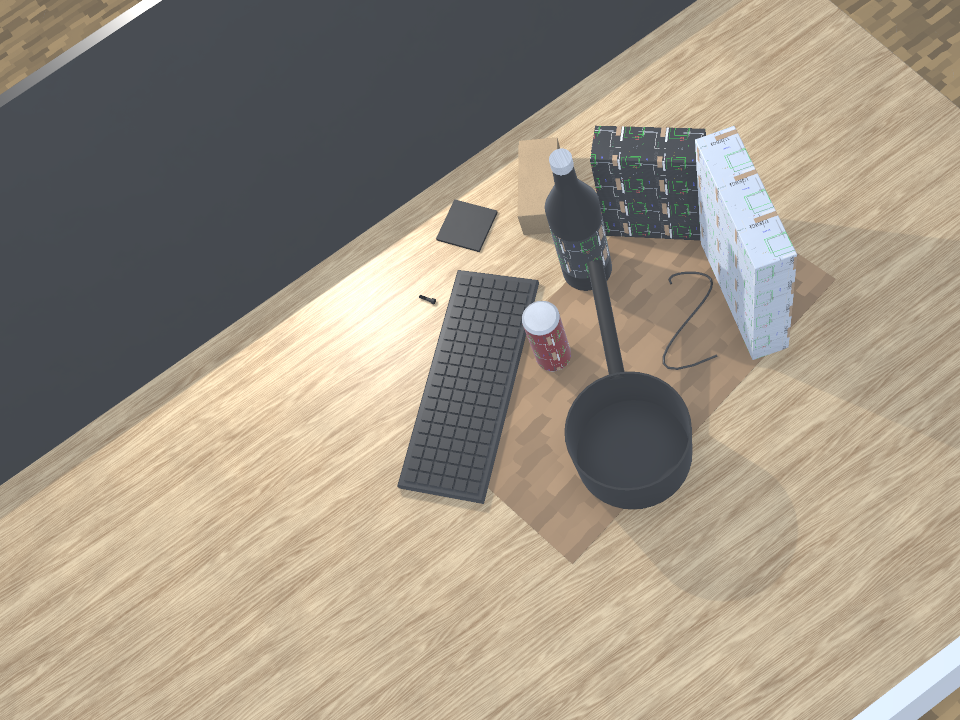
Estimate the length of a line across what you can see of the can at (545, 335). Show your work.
Actual span ≈ 5.2 cm
Edges: (529, 341), (564, 330)
Apparent span = √((564 − 529)² + (341 − 330)²) = 37 px
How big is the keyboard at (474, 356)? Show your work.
Actual span ≈ 35.6 cm
Edges: (440, 495), (495, 275)
Apparent span = √((495 − 440)² + (495 − 275)²) = 227 px
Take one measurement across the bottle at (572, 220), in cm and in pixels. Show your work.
Actual span ≈ 7.3 cm
Edges: (549, 225), (601, 214)
Apparent span = √((601 − 549)² + (225 − 214)²) = 53 px
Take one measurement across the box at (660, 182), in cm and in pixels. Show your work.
Actual span ≈ 14.4 cm
Edges: (594, 179), (697, 184)
Apparent span = √((697 − 594)² + (184 − 179)²) = 103 px
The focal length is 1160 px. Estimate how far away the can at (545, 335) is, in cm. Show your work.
Distance = focal length × actual span ÷ apparent span = 1160 × 5.2 ÷ 37 = 163.0 cm
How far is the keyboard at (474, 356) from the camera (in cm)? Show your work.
Distance = focal length × actual span ÷ apparent span = 1160 × 35.6 ÷ 227 = 181.9 cm
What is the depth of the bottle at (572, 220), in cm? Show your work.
Distance = focal length × actual span ÷ apparent span = 1160 × 7.3 ÷ 53 = 159.8 cm
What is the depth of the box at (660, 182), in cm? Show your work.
Distance = focal length × actual span ÷ apparent span = 1160 × 14.4 ÷ 103 = 162.2 cm
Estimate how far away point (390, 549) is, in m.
1.65
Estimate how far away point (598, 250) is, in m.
1.67
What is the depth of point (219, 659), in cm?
163.6
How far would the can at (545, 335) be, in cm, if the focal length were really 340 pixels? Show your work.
Distance = focal length × actual span ÷ apparent span = 340 × 5.2 ÷ 37 = 47.8 cm
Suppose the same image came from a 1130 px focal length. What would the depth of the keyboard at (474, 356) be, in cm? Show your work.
Distance = focal length × actual span ÷ apparent span = 1130 × 35.6 ÷ 227 = 177.2 cm
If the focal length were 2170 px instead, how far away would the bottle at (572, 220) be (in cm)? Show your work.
Distance = focal length × actual span ÷ apparent span = 2170 × 7.3 ÷ 53 = 298.9 cm
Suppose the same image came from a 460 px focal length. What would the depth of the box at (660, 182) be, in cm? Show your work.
Distance = focal length × actual span ÷ apparent span = 460 × 14.4 ÷ 103 = 64.3 cm
